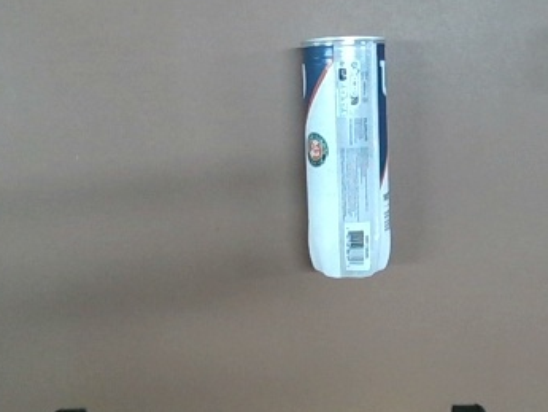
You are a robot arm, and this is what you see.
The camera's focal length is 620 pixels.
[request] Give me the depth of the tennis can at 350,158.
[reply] About 20.5 inches.
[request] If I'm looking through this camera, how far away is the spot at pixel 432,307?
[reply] About 24.0 inches.
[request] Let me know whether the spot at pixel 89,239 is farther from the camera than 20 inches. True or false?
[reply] True.
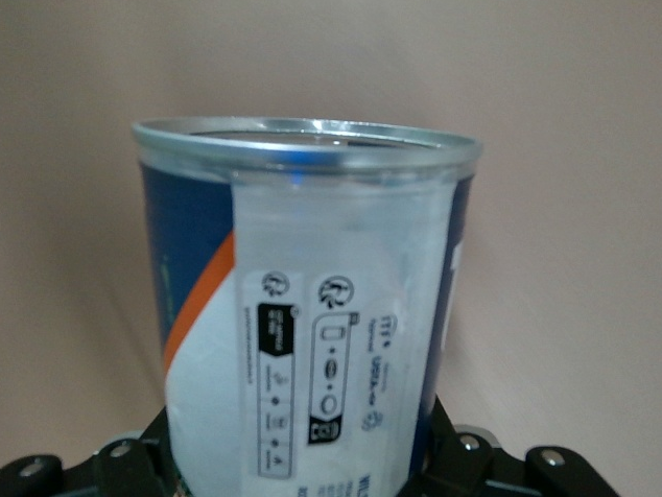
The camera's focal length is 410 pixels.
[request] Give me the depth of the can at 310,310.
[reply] About 3.2 inches.
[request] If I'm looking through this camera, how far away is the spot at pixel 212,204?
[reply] About 3.1 inches.
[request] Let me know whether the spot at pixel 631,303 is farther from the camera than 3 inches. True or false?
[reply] True.
